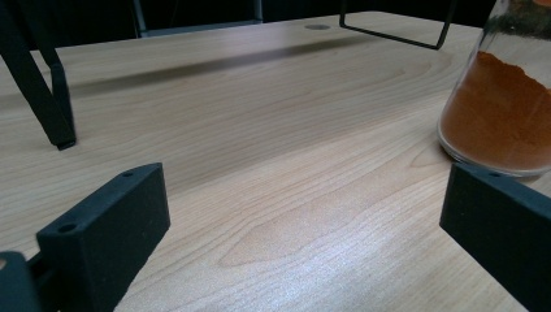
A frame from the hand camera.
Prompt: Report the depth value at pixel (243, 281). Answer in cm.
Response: Approximately 15.6 cm

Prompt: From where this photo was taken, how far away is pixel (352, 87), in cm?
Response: Approximately 38.9 cm

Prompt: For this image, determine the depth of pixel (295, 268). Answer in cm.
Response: Approximately 16.3 cm

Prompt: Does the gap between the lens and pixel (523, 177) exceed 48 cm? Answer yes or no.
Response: No

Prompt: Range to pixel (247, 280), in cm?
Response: Approximately 15.7 cm

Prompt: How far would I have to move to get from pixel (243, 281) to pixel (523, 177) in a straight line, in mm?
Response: Approximately 240 mm

